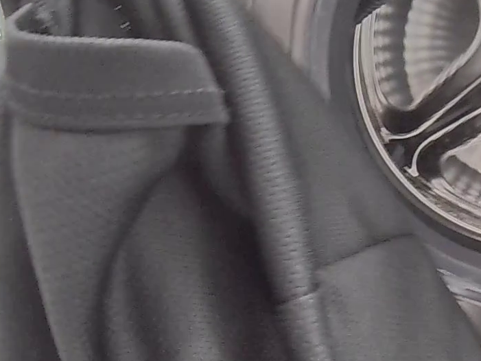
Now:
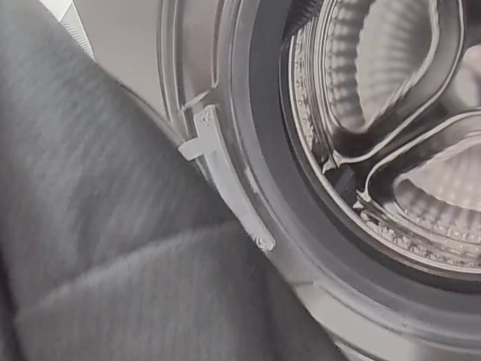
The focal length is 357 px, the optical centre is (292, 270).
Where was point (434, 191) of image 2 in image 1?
[479, 166]
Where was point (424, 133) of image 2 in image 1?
[471, 111]
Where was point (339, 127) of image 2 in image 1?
[388, 105]
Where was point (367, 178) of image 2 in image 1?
[415, 154]
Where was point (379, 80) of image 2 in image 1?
[422, 58]
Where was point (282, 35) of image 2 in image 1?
[353, 20]
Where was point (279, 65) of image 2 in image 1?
[348, 47]
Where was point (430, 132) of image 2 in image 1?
[477, 110]
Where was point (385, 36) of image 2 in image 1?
[428, 14]
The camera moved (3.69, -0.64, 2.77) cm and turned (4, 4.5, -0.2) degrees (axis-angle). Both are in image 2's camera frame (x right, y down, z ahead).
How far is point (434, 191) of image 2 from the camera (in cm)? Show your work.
In image 1: (479, 166)
Lens distortion: too large to triangulate
Depth by eye ≈ 50.6 cm
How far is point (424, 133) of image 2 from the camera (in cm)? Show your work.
In image 1: (471, 111)
Lens distortion: too large to triangulate
Depth by eye ≈ 45.6 cm
